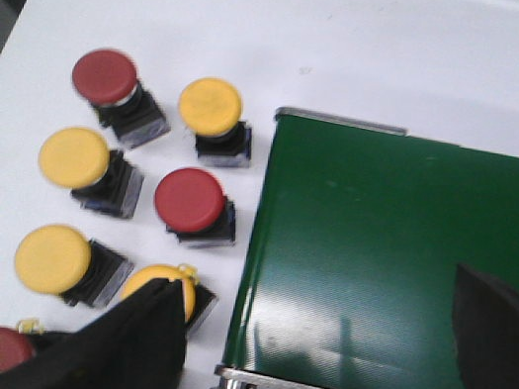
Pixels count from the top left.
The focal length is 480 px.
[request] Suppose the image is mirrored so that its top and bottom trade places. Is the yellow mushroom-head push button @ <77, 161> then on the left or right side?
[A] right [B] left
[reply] B
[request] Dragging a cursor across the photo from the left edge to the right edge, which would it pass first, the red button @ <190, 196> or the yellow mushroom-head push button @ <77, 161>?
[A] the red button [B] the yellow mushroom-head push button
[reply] B
